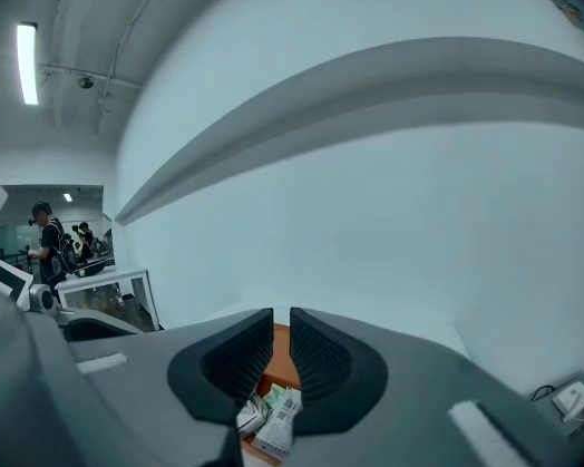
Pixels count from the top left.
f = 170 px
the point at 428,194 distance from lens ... 35.3 cm
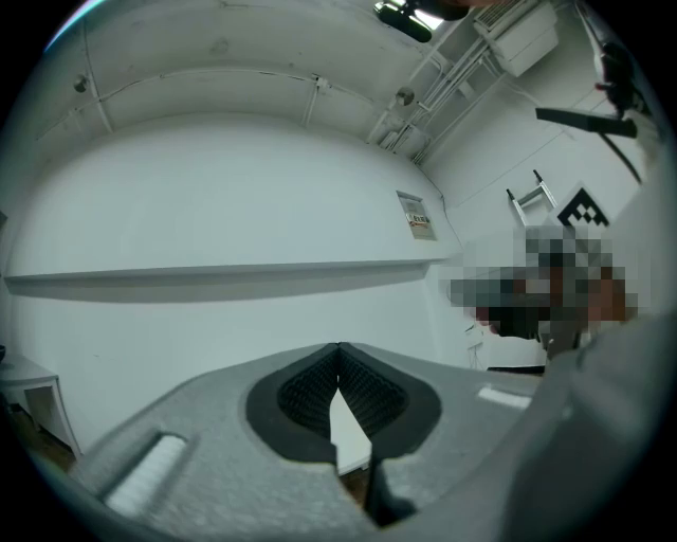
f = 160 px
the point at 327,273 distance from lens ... 102.2 cm
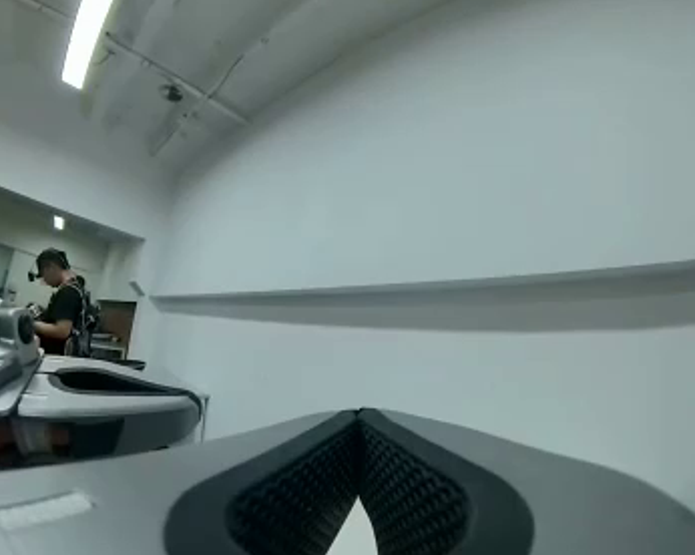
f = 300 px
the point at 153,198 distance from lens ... 326.8 cm
